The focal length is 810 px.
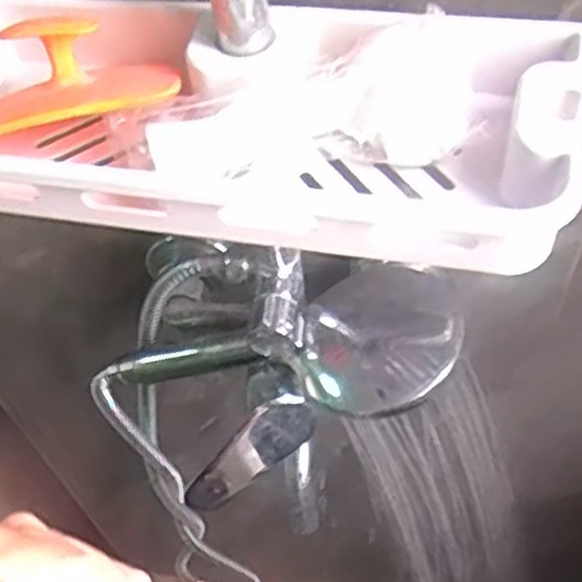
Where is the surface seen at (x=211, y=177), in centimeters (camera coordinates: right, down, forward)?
(-3.3, -4.7, 33.0)

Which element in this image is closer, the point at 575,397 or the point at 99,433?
the point at 575,397

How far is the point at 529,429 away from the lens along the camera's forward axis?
725 mm

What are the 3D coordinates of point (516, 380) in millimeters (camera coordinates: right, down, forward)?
(184, 73, 665)

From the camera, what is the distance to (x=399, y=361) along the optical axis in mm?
446

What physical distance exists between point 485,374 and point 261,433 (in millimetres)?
248

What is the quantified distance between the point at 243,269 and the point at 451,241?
0.629ft

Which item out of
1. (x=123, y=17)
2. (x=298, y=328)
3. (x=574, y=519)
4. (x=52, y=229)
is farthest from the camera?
(x=574, y=519)

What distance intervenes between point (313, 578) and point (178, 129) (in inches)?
34.34

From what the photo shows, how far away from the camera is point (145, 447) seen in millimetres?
656

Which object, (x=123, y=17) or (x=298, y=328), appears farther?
(x=298, y=328)

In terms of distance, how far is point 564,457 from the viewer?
765mm

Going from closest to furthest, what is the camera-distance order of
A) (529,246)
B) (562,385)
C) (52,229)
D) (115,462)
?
(529,246) → (52,229) → (562,385) → (115,462)

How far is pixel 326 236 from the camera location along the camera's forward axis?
0.32m

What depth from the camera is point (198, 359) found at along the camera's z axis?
0.52 metres

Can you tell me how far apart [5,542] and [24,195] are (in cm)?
15.1

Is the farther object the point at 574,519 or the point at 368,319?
the point at 574,519

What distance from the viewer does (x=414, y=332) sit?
0.45 metres

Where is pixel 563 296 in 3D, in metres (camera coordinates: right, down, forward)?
(0.187, 0.004, 0.564)

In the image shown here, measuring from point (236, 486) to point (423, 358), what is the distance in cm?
14.7

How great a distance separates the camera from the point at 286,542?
3.453ft

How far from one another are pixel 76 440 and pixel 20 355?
164 millimetres

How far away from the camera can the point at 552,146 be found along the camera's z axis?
30.4 cm
